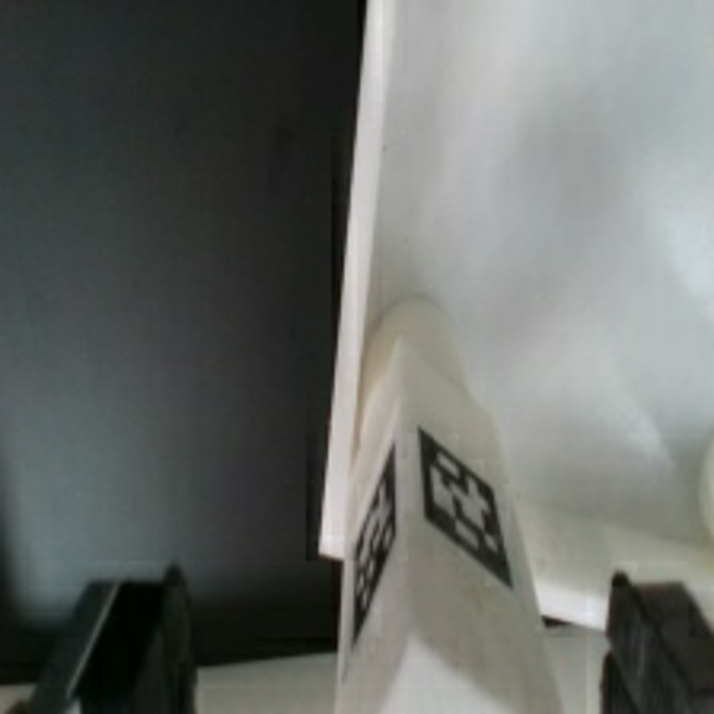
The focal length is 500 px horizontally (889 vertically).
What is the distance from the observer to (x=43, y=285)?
0.17 metres

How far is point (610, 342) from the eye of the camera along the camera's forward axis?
0.16m

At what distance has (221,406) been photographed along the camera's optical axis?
17.7cm

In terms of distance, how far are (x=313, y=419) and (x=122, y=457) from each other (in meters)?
0.07

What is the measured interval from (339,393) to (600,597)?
0.09m

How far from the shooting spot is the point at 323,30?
0.15 m

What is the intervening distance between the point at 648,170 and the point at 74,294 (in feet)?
0.60

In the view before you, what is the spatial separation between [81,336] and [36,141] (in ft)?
0.12

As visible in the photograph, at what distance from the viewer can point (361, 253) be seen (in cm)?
12.9

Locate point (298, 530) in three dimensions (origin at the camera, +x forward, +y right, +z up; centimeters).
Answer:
(18.8, -2.4, -3.8)

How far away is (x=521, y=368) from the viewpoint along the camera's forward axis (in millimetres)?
166

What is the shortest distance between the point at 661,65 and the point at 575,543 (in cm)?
8.7

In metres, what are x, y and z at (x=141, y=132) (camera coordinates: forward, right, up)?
(0.155, -0.067, 0.038)

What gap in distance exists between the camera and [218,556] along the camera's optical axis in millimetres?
192

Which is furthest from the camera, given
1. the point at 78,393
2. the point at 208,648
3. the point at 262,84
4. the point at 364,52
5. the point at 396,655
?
the point at 208,648

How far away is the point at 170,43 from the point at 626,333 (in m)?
0.15

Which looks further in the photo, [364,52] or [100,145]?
[100,145]

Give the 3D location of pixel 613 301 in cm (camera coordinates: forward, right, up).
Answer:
(16.0, 7.9, 0.9)

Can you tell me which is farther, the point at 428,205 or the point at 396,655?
the point at 428,205

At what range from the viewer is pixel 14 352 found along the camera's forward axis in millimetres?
174

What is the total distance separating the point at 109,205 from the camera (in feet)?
0.53

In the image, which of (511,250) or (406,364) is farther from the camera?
(511,250)

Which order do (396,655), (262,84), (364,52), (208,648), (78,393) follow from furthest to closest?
1. (208,648)
2. (78,393)
3. (262,84)
4. (364,52)
5. (396,655)
